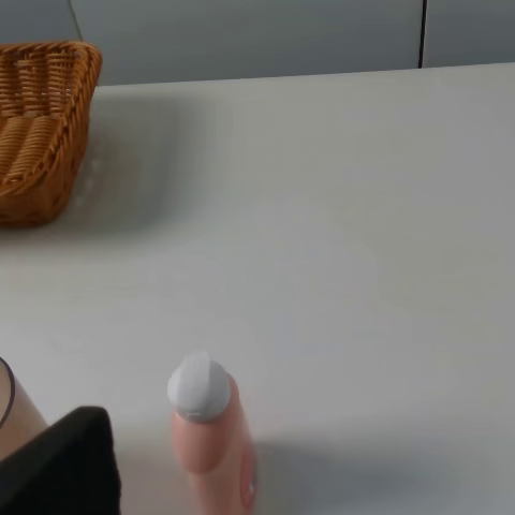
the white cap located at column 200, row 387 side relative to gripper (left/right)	left
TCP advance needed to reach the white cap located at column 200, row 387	0.158 meters
